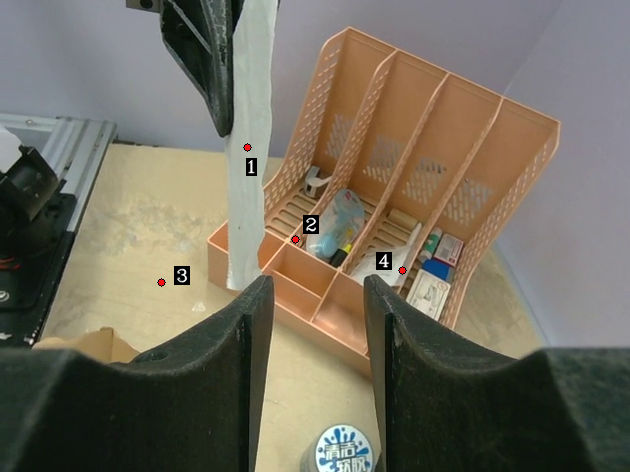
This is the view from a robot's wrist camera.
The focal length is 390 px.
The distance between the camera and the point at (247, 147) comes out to 166 millimeters.
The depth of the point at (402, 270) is 525 millimeters.
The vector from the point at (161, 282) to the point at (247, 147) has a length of 430 millimeters.
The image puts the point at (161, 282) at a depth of 539 millimeters.
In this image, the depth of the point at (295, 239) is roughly 556 millimeters.
